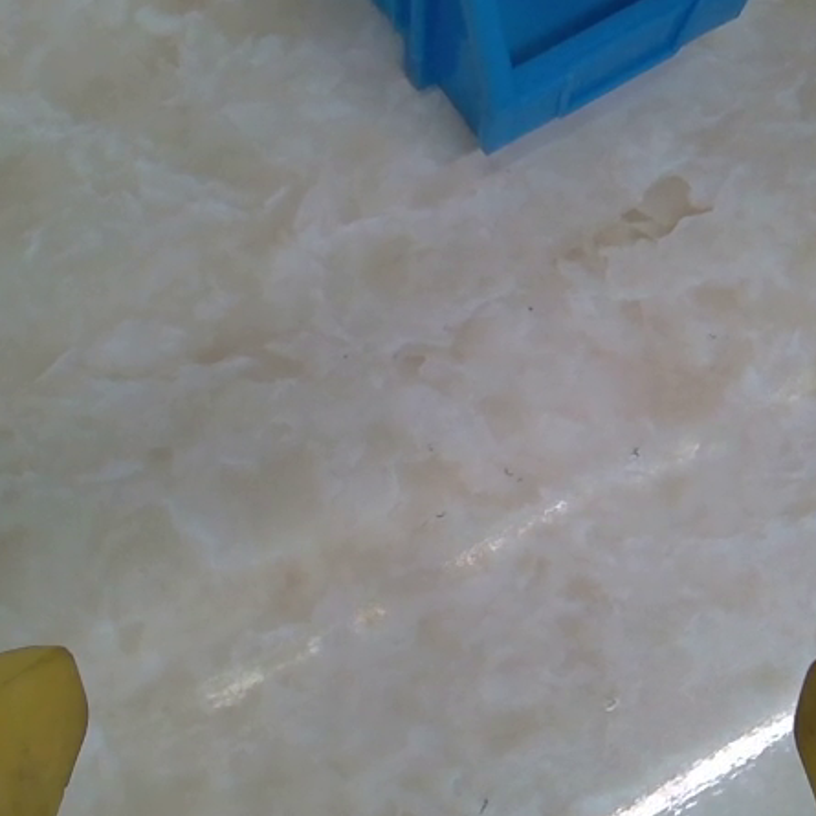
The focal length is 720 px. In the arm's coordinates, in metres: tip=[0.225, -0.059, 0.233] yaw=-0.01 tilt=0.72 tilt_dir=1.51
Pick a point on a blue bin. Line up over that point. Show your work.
Blue bin: pixel (554, 55)
Going straight down, the gripper lands at: (417, 643)
Gap right in the image ≈ 0.056 m
Gap up in the image ≈ 0.247 m
Image right, in the arm's axes = (cos(yaw), sin(yaw)) = (cos(-0.01), sin(-0.01)) = (1.000, -0.010)
Image up, in the arm's axes = (-sin(yaw), cos(yaw)) = (0.010, 1.000)
Move = gap right · image right + gap up · image up = 0.056 · (1.000, -0.010) + 0.247 · (0.010, 1.000) = (0.058, 0.246) m
New position = tip + move = (0.225, -0.059) + (0.058, 0.246) = (0.283, 0.187) m
Distance to move = √(0.058² + 0.246²) = 0.253 m
Already lined up (within 0.02 m)? 0.253 ≥ 0.02, so no
